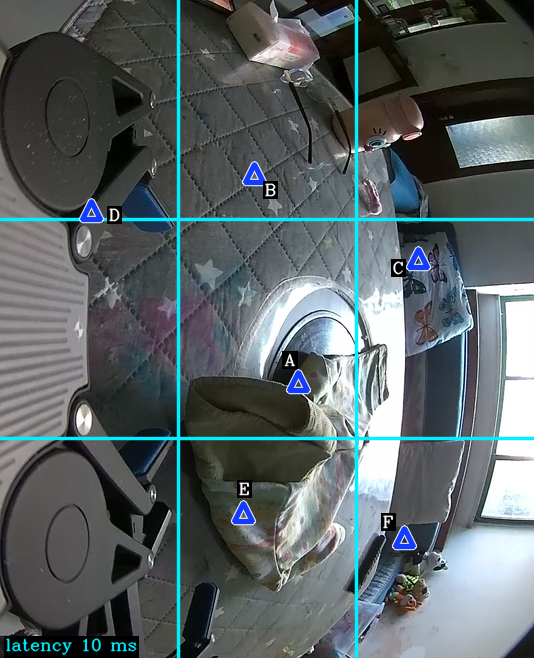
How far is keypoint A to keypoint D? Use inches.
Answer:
10.1in
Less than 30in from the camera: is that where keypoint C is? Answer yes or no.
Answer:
no
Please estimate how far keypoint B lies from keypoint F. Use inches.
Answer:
90.6in
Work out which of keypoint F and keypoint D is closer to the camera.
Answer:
keypoint D
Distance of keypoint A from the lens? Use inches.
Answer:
11.5in
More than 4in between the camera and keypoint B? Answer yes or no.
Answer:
yes
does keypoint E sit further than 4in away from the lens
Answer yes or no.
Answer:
yes
